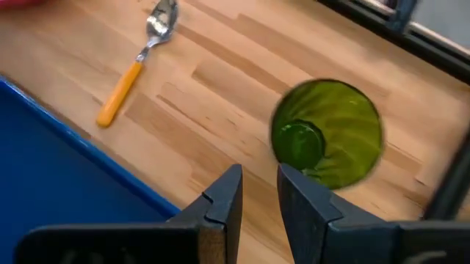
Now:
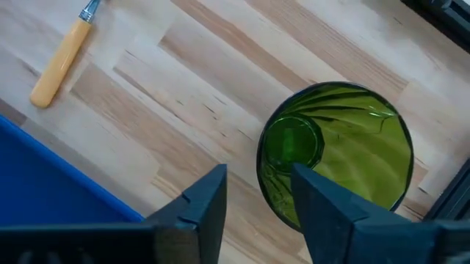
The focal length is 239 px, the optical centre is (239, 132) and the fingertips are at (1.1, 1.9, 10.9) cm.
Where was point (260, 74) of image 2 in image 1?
[270, 93]
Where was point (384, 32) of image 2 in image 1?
[365, 56]
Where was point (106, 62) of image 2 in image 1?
[151, 91]
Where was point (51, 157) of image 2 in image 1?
[110, 164]
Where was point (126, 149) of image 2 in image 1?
[166, 157]
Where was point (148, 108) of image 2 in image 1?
[183, 124]
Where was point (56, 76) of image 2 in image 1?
[114, 103]
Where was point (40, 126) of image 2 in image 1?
[101, 141]
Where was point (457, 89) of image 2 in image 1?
[434, 95]
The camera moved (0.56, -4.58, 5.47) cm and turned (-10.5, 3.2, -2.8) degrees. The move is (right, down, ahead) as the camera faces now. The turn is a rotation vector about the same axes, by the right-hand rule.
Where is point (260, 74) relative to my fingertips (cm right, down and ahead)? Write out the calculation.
Match in image 1: (270, 93)
Lens distortion: small
Corrected for the turn = (270, 93) rotated by (10.5, -3.2, 2.8) degrees = (261, 48)
Disparity in y = 48 - 74 = -26 px
Pixels from centre = 48 - 132 = -84 px
Depth = (focal length * move down - pixels from centre * move ahead) / disparity = (239 * (-4.58) - (-84) * 5.47) / (-26) = (-1094.62 - (-459.48)) / (-26) = -635.14 / (-26) = 24.4 cm
Right of the camera = (x - centre x) * depth / focal length = (260 - 239) * 24.4 / 239 = 2.1 cm
Down from the camera = (y - centre y) * depth / focal length = (74 - 132) * 24.4 / 239 = -5.9 cm
Offset = (right, down, depth) - fingertips = (2.1, -5.9, 24.4) - (1.1, 1.9, 10.9) = (1.0, -7.8, 13.5) cm
Would the fingertips close on that exact spot? no
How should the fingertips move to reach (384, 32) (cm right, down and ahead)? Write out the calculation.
Match in image 1: (365, 56)
Lens distortion: small
Corrected for the turn = (365, 56) rotated by (10.5, -3.2, 2.8) degrees = (362, 14)
Disparity in x = 362 - 384 = -22 px
Pixels from centre = 362 - 239 = 123 px
Depth = (focal length * move right - pixels from centre * move ahead) / disparity = (239 * 0.56 - 123 * 5.47) / (-22) = (133.84 - 672.81) / (-22) = -538.97 / (-22) = 24.5 cm
Right of the camera ≈ 15.0 cm
Down from the camera ≈ -10.4 cm
Offset = (right, down, depth) - fingertips = (15.0, -10.4, 24.5) - (1.1, 1.9, 10.9) = (13.9, -12.3, 13.6) cm
Would the fingertips close on that exact spot? no
